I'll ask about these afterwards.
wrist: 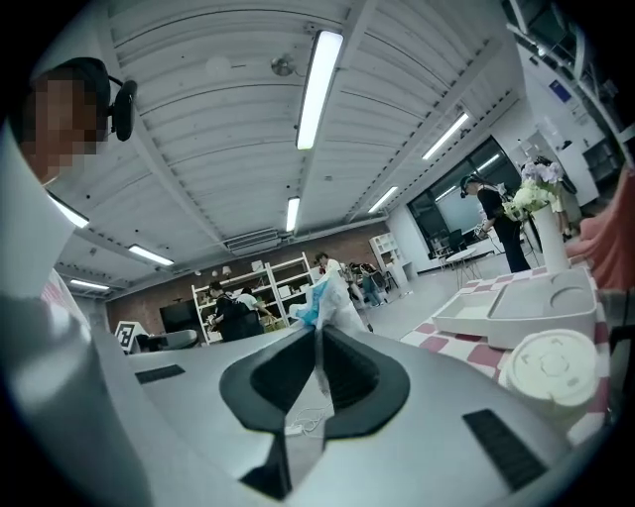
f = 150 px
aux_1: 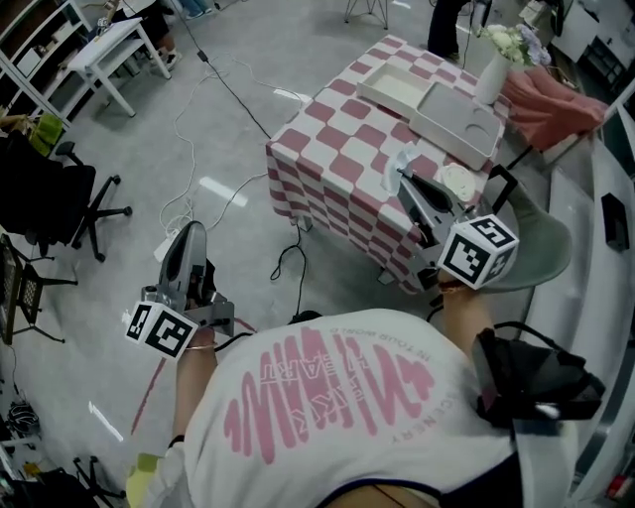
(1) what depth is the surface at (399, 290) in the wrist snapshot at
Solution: approx. 423 cm
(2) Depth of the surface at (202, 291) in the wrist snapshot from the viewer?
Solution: approx. 338 cm
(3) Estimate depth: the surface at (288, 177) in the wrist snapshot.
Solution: approx. 250 cm
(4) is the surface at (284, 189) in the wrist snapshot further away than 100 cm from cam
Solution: yes
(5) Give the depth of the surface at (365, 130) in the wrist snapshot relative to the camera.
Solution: approx. 193 cm
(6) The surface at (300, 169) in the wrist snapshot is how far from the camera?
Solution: approx. 240 cm
